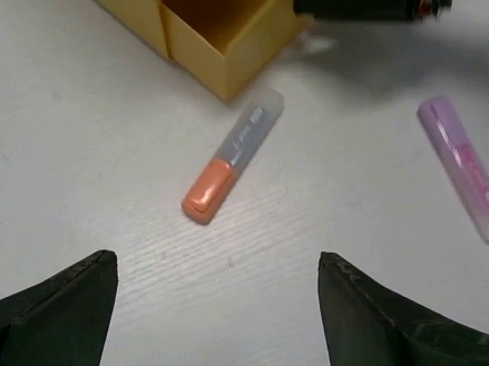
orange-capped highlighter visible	1
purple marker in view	1
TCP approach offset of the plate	not visible
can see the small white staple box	0
